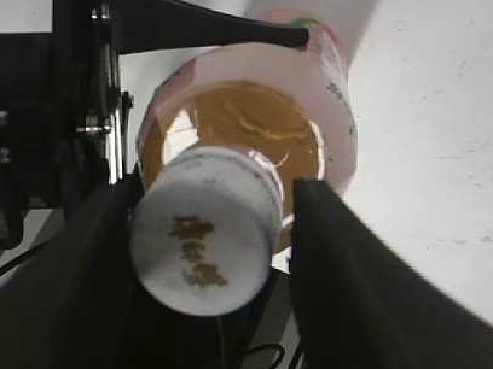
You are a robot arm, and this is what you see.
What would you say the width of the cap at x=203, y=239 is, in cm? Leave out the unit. 2.9
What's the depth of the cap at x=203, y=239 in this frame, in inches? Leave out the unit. 4.4
